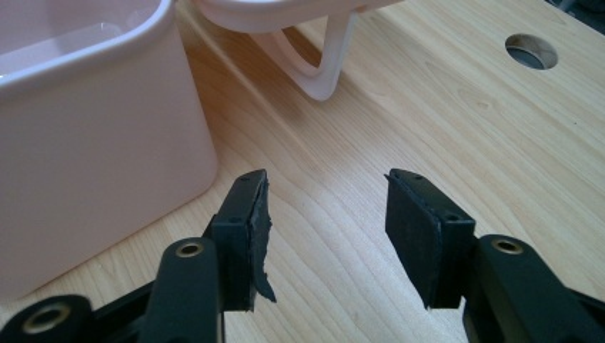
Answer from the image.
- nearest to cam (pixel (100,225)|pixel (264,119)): pixel (100,225)
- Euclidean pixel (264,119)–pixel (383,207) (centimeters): 11.1
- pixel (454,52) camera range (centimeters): 29.1
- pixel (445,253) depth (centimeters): 7.2
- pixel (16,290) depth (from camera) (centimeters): 16.0
